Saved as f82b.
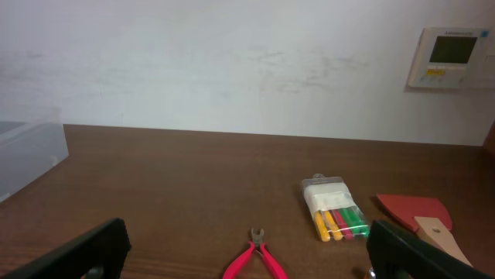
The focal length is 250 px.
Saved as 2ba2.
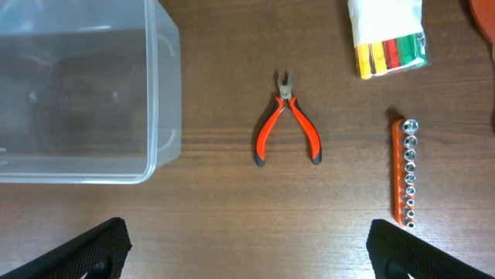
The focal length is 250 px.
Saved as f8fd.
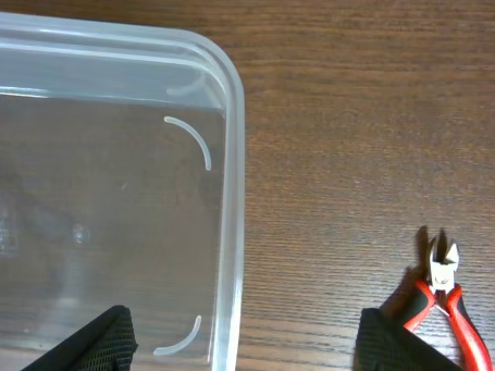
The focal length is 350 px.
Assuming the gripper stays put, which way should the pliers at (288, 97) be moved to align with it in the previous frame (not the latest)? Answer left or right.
left
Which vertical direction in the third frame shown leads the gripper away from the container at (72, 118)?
down
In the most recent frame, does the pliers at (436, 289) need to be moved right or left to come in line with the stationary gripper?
left
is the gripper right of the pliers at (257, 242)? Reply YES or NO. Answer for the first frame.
NO
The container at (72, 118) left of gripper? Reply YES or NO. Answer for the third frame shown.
YES
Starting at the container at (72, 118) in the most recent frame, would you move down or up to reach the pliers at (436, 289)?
down
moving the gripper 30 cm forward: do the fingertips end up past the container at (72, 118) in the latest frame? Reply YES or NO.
YES
